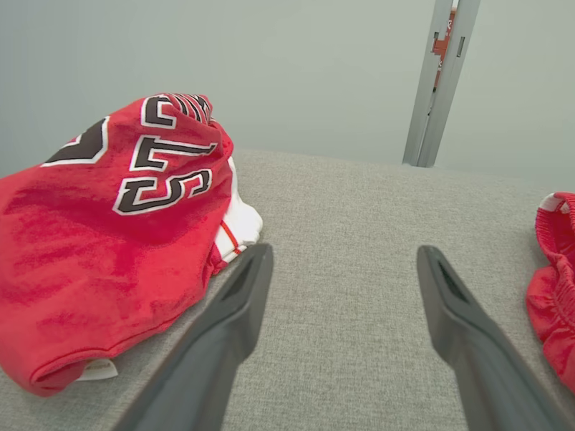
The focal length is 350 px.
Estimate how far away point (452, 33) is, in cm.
62.7
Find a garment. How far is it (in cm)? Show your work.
Location: (109, 229)
Opposite edges: (56, 152), (159, 331)
Span in pixels = √((159 - 56)² + (331 - 152)²) = 207 px
True span ≈ 11.6 cm
Depth = focal length × true span / span in pixels = 350 × 11.6 / 207 = 19.6 cm
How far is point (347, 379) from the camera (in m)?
0.192
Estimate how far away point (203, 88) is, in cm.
68.7
